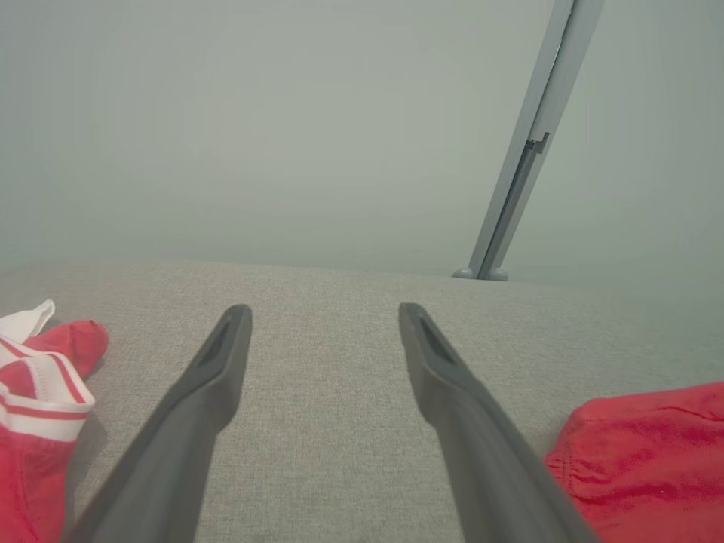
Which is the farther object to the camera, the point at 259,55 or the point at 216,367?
the point at 259,55

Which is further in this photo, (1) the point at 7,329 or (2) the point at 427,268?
(2) the point at 427,268

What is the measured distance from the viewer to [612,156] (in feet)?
2.239

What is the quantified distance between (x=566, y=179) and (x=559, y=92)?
0.150 meters

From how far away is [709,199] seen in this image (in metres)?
0.740

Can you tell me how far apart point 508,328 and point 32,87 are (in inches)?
27.77

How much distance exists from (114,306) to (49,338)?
0.287ft

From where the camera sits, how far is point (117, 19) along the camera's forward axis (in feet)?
1.563

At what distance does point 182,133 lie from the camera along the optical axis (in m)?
0.559

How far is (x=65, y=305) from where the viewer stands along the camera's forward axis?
0.293 m

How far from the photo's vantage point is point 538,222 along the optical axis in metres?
0.736

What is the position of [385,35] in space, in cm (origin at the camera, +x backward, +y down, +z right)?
(-54.4, -33.9, 3.2)

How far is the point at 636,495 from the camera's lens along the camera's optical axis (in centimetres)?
16.8

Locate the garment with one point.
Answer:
(694, 453)

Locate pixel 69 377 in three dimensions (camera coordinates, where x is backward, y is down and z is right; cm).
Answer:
(-18.3, 5.7, -15.9)

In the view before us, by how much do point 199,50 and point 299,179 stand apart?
23.1cm

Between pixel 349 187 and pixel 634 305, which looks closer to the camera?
pixel 634 305

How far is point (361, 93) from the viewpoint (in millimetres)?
576
